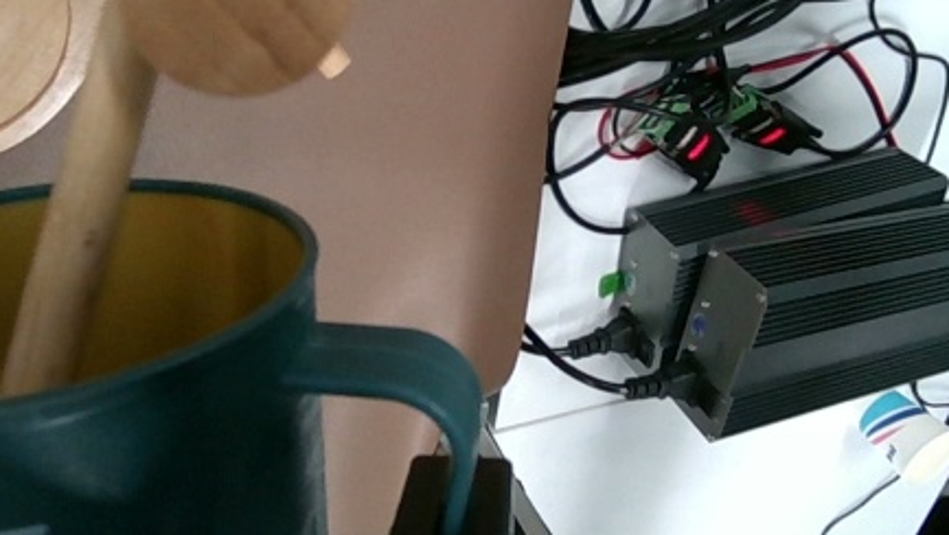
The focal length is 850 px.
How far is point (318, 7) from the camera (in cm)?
10.5
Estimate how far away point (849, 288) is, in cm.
50.9
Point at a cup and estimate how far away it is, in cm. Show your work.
Pixel: (912, 439)
Edges: (891, 462), (926, 412)
Apparent size = √((926 - 891)² + (462 - 412)²) = 61 px
True size ≈ 5.8 cm
Distance from the camera = focal length × true size / apparent size = 850 × 5.8 / 61 = 80.8 cm
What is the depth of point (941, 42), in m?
0.62
